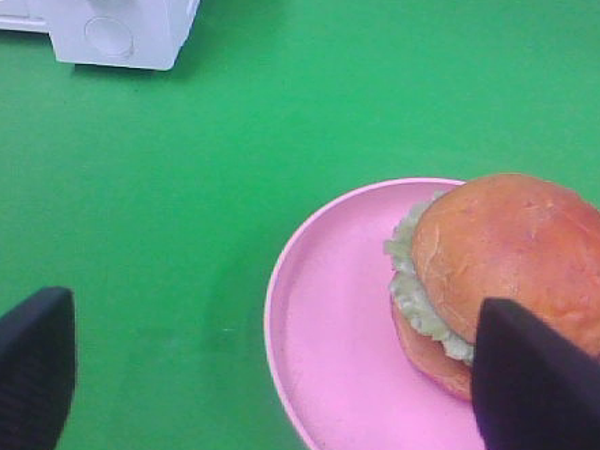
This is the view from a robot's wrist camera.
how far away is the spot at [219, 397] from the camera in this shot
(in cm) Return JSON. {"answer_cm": 37.0}
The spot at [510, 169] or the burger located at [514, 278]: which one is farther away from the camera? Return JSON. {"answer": "spot at [510, 169]"}
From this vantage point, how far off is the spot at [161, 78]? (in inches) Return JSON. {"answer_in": 20.7}
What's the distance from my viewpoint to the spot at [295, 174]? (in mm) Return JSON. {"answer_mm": 468}
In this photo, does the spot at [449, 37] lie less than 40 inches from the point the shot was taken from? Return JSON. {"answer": true}
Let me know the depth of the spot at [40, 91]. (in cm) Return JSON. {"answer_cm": 51.4}
